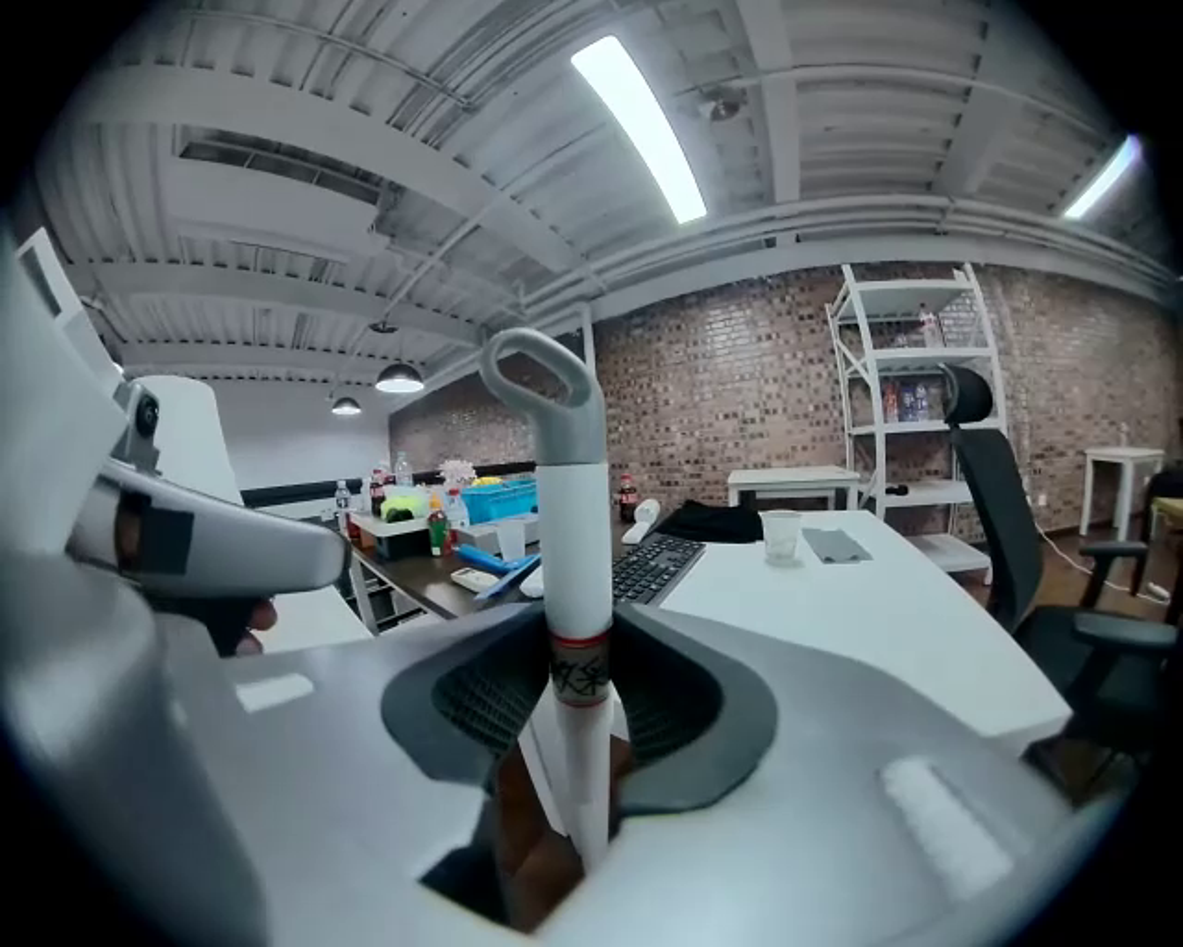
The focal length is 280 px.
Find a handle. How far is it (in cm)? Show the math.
Pixel: (568, 430)
Endpoints: (524, 415), (588, 372)
Apparent size = sqrt((588 - 524)**2 + (415 - 372)**2) = 77 px
Real size ~ 2.4 cm
Depth = focal length * real size / apparent size = 280 * 2.4 / 77 = 8.7 cm
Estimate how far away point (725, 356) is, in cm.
208.6
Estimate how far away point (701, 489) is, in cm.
224.7
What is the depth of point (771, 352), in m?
1.900
